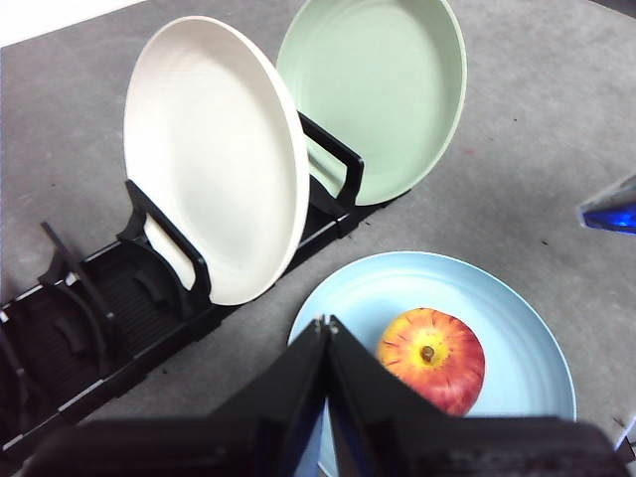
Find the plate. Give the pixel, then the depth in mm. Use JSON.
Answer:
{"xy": [518, 327], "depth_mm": 345}

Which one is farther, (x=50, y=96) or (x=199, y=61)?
(x=50, y=96)

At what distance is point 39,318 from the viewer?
33.6 cm

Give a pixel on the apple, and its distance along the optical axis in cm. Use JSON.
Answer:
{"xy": [431, 359], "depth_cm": 27.4}

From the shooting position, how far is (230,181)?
33.9 centimetres

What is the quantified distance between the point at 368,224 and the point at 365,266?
72mm

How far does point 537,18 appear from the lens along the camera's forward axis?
0.70 metres

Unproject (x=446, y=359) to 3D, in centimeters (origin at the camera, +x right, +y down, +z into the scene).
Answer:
(7.3, 7.3, 27.4)

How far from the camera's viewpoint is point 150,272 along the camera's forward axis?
36.4 centimetres

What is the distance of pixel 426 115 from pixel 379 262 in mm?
130

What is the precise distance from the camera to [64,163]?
1.538ft

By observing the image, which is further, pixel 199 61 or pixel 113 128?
pixel 113 128

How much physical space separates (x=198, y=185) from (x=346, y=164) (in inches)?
4.90

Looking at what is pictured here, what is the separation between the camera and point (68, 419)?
0.30 meters

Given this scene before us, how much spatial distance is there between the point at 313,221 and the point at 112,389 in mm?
204

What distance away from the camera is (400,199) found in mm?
454

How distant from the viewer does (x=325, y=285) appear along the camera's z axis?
357 mm

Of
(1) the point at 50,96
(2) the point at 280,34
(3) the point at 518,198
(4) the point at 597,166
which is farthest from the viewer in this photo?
(2) the point at 280,34

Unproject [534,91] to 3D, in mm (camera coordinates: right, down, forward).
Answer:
(265, -187, 576)
